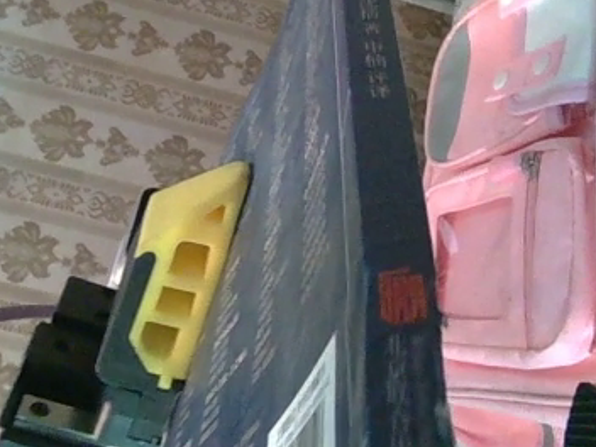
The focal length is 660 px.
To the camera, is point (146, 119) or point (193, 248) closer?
point (193, 248)

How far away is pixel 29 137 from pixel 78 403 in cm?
58.7

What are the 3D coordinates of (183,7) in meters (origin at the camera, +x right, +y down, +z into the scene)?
(-0.143, -0.269, 0.798)

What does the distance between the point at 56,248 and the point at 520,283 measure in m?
0.530

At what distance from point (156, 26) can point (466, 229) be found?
51.8 centimetres

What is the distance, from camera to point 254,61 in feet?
2.665

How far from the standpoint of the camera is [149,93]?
77.2cm

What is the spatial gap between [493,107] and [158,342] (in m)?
0.301

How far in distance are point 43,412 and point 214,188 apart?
3.53 inches

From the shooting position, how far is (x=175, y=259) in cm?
18.2

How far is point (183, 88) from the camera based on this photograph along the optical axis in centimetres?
78.4

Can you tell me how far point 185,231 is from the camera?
17.9 cm

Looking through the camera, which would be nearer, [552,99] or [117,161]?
[552,99]

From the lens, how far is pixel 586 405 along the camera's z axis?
9.5 cm

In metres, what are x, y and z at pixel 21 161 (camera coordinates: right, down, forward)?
(-0.314, -0.070, 0.723)

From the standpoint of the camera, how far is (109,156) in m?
0.749

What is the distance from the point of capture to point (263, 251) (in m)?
0.138

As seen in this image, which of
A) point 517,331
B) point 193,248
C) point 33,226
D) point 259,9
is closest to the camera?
point 193,248

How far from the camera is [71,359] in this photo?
0.702ft

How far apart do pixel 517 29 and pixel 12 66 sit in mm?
574

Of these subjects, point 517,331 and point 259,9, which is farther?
point 259,9

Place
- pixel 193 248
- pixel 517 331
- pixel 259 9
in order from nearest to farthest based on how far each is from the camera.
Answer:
pixel 193 248, pixel 517 331, pixel 259 9

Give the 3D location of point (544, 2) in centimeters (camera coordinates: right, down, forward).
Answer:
(13.9, -12.6, 37.7)
